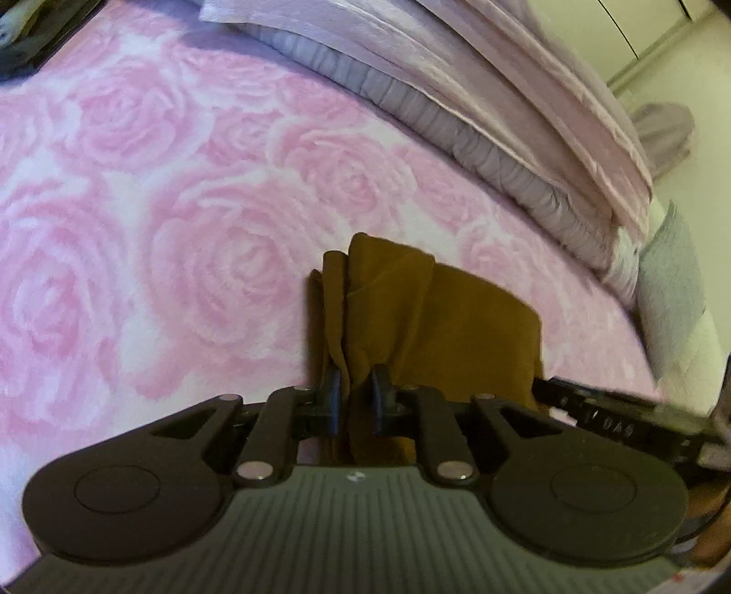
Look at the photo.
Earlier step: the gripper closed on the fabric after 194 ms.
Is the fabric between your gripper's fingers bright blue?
No, it's brown.
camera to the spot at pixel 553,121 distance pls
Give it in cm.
34.8 cm
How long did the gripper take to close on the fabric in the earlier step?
194 ms
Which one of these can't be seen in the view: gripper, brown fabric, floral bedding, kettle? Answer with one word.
Kettle
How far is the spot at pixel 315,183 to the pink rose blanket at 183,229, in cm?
11.3 cm
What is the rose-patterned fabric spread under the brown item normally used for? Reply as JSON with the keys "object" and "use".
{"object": "rose-patterned bedding", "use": "covering a bed"}
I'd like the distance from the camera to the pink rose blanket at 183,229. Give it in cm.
17.6 cm
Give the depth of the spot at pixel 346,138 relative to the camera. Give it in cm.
30.4 cm
